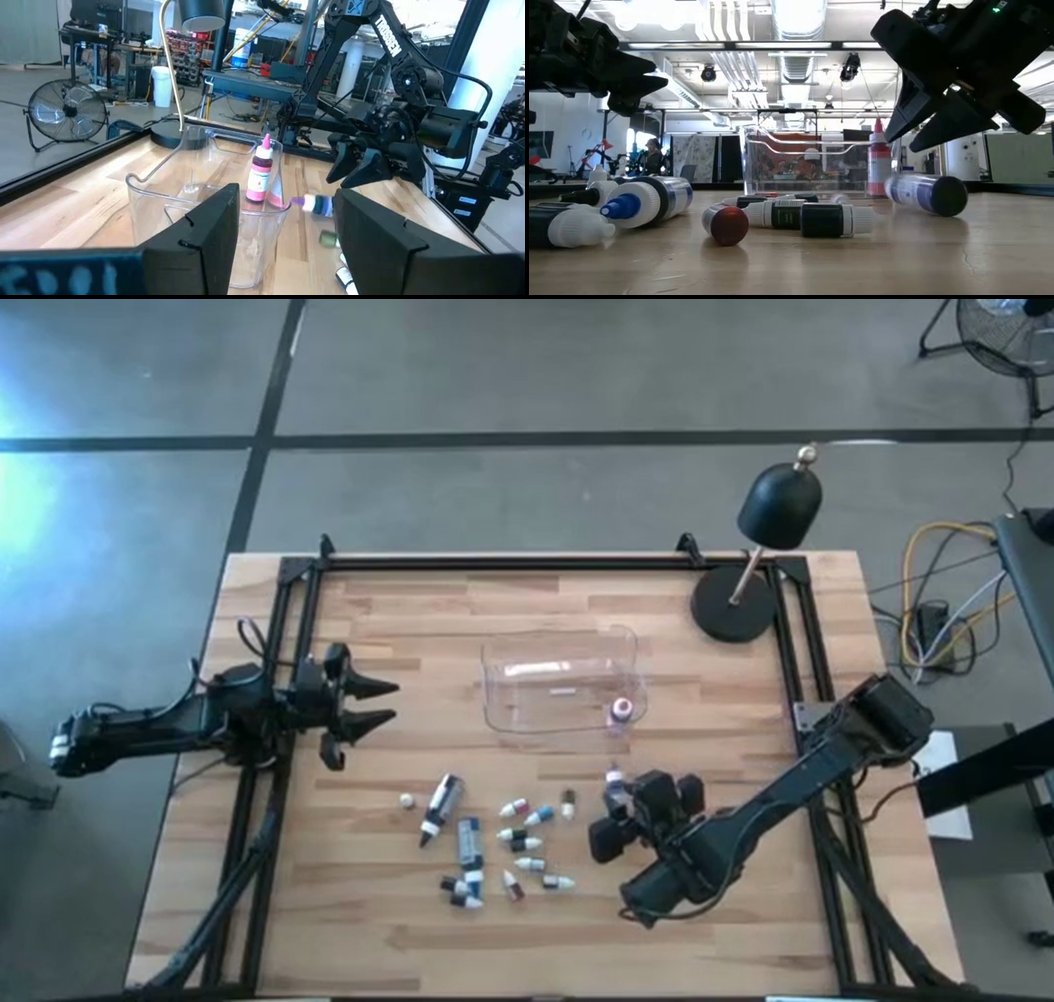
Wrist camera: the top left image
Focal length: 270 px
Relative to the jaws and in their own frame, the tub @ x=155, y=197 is 114 millimetres left, 72 millimetres down and 125 millimetres forward.
